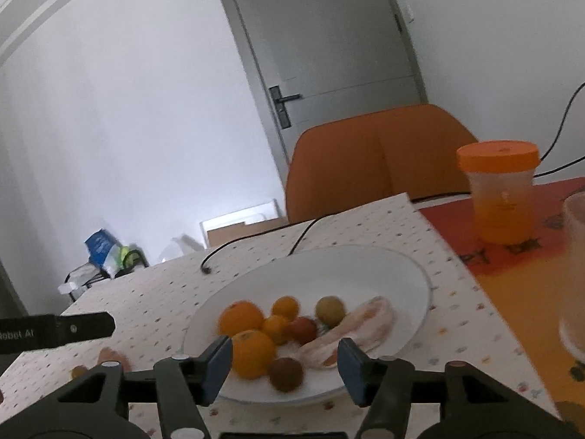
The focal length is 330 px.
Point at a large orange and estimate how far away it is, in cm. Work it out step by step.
Location: (241, 316)
Opposite edges: (218, 324), (261, 311)
Span in the image = √((261 - 218)² + (324 - 311)²) = 45 px
True span ≈ 3.8 cm
Depth = focal length · true span / span in the image = 330 · 3.8 / 45 = 27.9 cm
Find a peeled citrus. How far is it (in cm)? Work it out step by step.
Location: (287, 307)
Opposite edges: (274, 303), (299, 311)
Span in the image = √((299 - 274)² + (311 - 303)²) = 26 px
True span ≈ 2.3 cm
Depth = focal length · true span / span in the image = 330 · 2.3 / 26 = 29.2 cm
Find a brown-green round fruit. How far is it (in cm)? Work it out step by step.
Location: (330, 311)
Opposite edges: (320, 320), (341, 300)
Span in the image = √((341 - 320)² + (320 - 300)²) = 29 px
True span ≈ 2.4 cm
Depth = focal length · true span / span in the image = 330 · 2.4 / 29 = 27.3 cm
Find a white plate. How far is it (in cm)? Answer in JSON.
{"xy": [357, 273], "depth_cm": 30.0}
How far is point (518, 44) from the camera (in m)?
0.54
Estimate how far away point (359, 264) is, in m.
0.30
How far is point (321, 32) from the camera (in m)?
1.30
